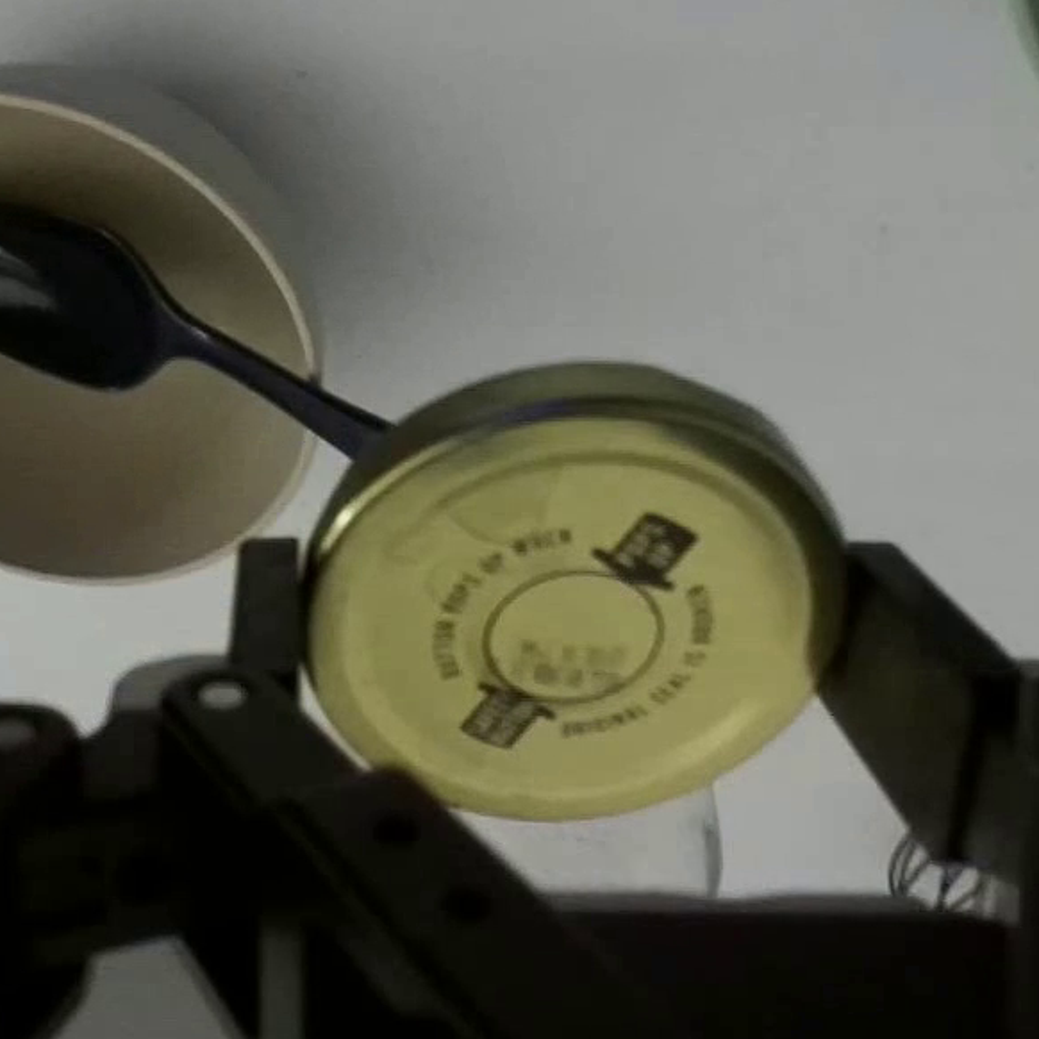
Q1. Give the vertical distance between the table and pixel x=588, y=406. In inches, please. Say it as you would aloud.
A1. Eight inches.

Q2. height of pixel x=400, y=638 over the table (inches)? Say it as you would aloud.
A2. Nine inches.

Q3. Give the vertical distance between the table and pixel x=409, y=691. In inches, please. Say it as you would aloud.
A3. Nine inches.

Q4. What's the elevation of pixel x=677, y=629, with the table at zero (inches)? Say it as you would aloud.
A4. Nine inches.

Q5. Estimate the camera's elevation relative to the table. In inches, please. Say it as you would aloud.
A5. Thirteen inches.

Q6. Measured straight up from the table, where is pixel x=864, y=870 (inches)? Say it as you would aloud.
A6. Zero inches.

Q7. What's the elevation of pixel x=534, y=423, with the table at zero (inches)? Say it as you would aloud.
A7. Eight inches.

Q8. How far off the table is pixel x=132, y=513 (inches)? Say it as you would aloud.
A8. Two inches.

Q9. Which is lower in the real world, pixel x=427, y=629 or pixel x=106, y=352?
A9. Pixel x=106, y=352.

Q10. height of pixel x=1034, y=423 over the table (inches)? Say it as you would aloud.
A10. Zero inches.

